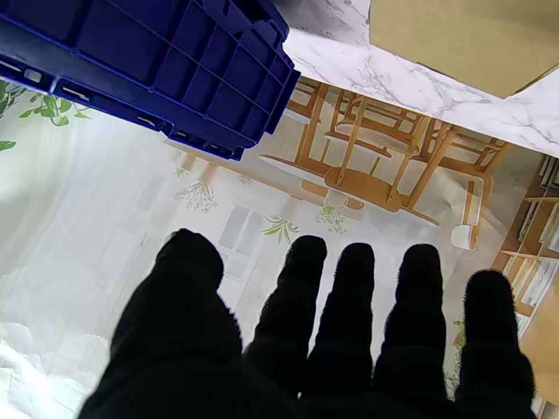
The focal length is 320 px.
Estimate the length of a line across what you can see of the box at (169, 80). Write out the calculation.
Physical size ≈ 21.8 cm
Endpoints: (7, 80), (297, 80)
Size in pixels = 297 - 7 = 290 px
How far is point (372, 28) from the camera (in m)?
0.20
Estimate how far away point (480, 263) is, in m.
0.66
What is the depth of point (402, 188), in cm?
69.3
